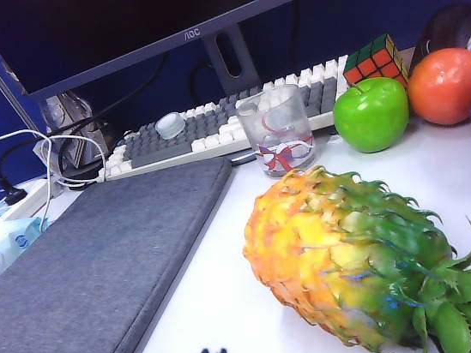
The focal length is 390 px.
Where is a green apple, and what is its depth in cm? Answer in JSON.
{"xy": [371, 114], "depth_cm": 40.5}
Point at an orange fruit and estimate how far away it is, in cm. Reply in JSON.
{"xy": [447, 84], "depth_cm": 38.1}
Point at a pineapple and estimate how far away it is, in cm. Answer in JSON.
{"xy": [340, 258], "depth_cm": 20.5}
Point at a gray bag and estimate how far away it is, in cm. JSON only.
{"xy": [83, 274], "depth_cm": 42.4}
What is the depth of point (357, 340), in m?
0.222
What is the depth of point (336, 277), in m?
0.205
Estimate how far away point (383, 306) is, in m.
0.198
